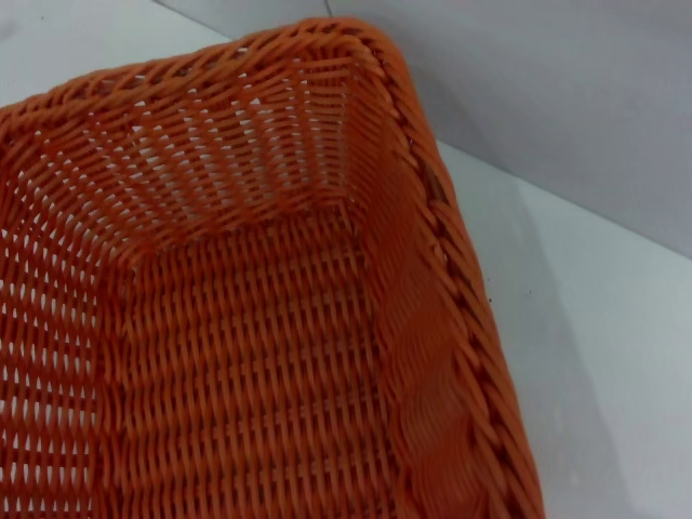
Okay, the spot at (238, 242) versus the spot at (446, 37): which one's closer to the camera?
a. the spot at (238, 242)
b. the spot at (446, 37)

b.

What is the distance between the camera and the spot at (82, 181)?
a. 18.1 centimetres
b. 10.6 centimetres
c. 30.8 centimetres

c.

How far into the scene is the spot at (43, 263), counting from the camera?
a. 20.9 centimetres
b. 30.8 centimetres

b.

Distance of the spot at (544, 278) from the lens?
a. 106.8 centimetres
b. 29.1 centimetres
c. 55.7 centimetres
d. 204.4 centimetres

b.

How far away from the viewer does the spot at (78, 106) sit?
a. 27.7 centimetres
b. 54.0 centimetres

a.

